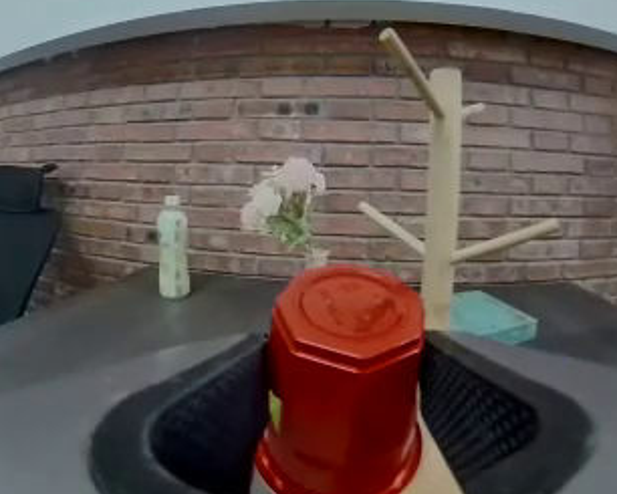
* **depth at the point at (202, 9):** 57.7 cm.
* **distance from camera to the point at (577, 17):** 42.1 cm.
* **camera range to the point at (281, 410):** 10.1 cm.
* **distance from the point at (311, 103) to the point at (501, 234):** 60.4 cm.
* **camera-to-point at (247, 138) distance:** 75.7 cm.
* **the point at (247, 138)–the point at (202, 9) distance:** 34.9 cm.
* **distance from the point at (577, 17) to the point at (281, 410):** 92.9 cm.
